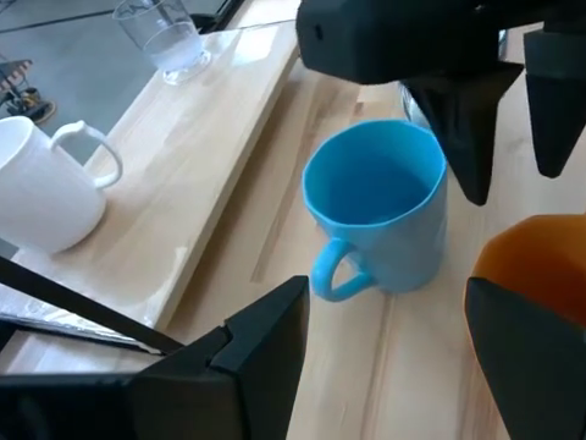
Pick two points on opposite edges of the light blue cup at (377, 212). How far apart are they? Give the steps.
Actual span: about 11.5 cm
Endpoints: (369, 121), (385, 289)
Span in the image = sqrt((385 - 369)^2 + (289 - 121)^2) = 169 px
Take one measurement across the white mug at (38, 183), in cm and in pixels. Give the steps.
Actual span: about 9.6 cm
Endpoints: (33, 248), (42, 133)
Span in the image = sqrt((42 - 33)^2 + (248 - 133)^2) = 115 px
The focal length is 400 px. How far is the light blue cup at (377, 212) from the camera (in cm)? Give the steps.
Distance from the camera = focal length * actual span / span in the image = 400 * 11.5 / 169 = 27.2 cm
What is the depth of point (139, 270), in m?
0.310
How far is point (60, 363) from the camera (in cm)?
33.4
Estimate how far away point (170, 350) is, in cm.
28.6
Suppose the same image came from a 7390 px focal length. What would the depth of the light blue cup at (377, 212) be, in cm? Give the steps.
Distance from the camera = focal length * actual span / span in the image = 7390 * 11.5 / 169 = 502.9 cm
